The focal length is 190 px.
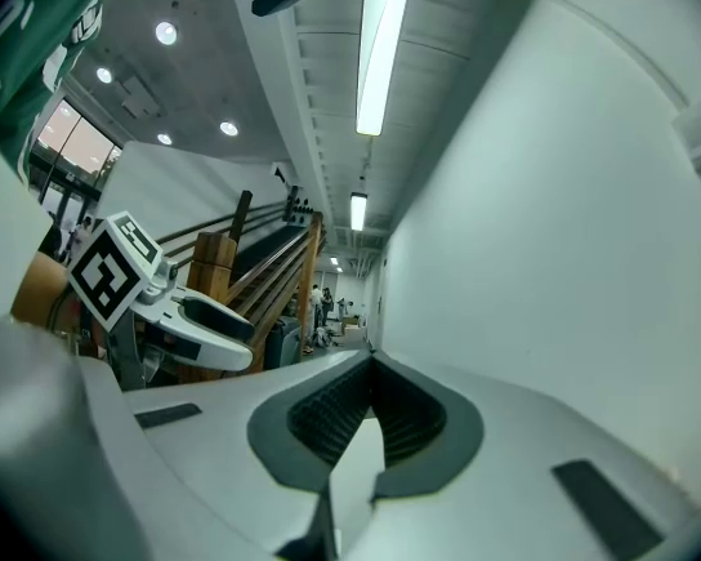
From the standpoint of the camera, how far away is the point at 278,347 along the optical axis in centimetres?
205.6

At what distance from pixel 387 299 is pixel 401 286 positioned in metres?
0.840

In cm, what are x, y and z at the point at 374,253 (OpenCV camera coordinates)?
(49.2, -56.0, 396.8)

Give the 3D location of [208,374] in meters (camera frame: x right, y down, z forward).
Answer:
(-0.743, 0.499, 0.867)

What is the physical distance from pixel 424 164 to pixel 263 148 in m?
2.688

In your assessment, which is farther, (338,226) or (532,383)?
(338,226)

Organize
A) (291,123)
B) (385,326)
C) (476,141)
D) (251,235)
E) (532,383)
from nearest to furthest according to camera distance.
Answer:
(532,383)
(476,141)
(291,123)
(385,326)
(251,235)

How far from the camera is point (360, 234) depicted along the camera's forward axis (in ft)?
12.319

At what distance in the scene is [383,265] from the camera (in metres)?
3.559

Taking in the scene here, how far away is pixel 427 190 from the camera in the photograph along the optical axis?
146.4 centimetres

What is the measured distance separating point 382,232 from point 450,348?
283.9cm

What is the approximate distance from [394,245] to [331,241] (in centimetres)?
158.6

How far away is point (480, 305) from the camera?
26.80 inches

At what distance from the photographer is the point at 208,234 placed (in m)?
0.884

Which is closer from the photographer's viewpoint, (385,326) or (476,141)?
(476,141)

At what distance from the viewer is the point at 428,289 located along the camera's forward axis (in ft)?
4.234

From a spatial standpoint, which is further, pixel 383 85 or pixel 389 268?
pixel 389 268

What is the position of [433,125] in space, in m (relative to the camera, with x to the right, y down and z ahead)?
(0.692, -1.321, 1.262)

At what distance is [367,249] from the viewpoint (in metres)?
3.908

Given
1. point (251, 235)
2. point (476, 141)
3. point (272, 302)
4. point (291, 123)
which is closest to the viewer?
point (476, 141)

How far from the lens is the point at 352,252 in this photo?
4010mm

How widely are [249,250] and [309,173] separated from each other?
2259mm

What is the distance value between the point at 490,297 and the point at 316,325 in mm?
3500
